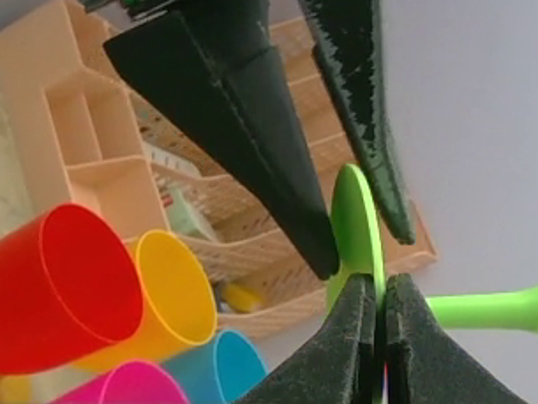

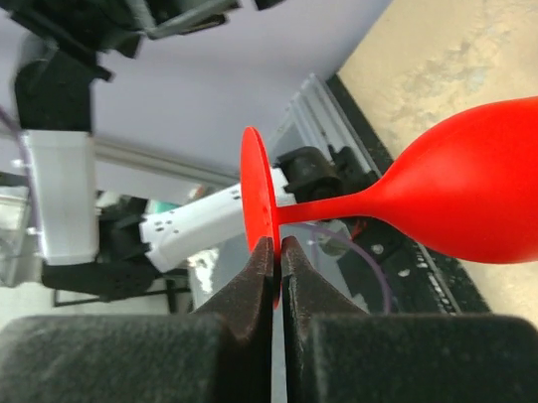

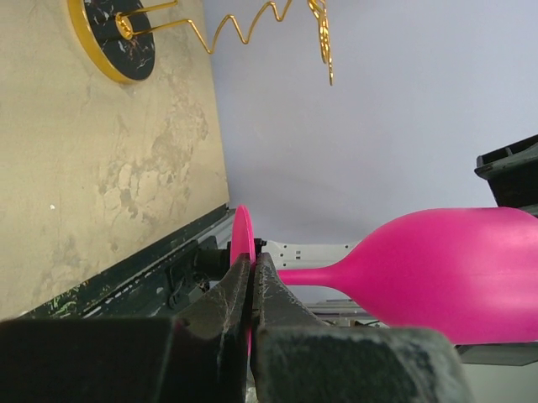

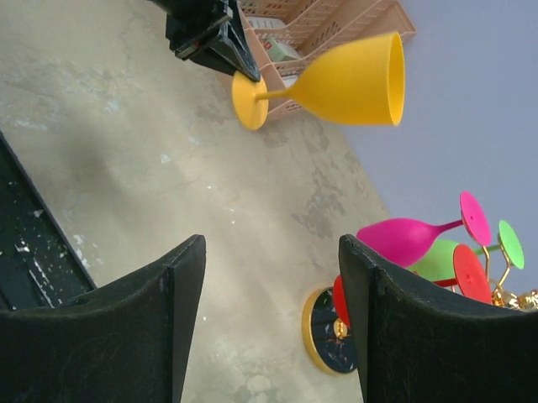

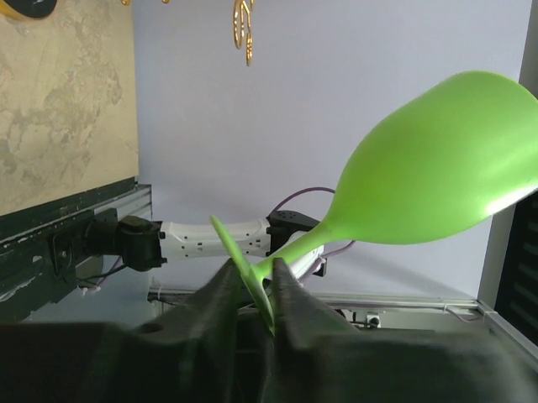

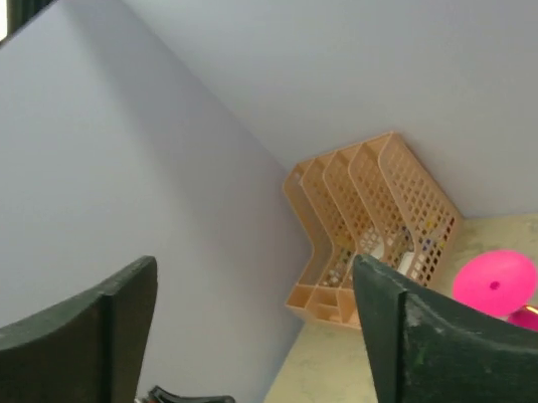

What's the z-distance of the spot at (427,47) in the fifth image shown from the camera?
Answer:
Roughly 77.5 cm.
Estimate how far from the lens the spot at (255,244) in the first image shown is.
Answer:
Roughly 79.0 cm.
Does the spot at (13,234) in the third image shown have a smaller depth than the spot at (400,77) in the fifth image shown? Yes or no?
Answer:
Yes.
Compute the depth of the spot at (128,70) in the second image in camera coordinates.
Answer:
Roughly 65.2 cm.
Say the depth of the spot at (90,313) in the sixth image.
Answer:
Roughly 8.9 cm.
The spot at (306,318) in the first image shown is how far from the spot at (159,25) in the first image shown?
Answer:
Roughly 71.0 cm.
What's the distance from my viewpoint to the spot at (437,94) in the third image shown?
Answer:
Roughly 75.0 cm.
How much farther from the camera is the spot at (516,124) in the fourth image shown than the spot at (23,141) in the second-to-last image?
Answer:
22.2 cm.
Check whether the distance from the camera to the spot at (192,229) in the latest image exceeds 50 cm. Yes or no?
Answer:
Yes.
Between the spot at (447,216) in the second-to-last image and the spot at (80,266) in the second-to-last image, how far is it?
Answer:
Roughly 60.9 cm.
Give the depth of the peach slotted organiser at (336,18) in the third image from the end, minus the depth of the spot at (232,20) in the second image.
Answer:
16.3 cm.
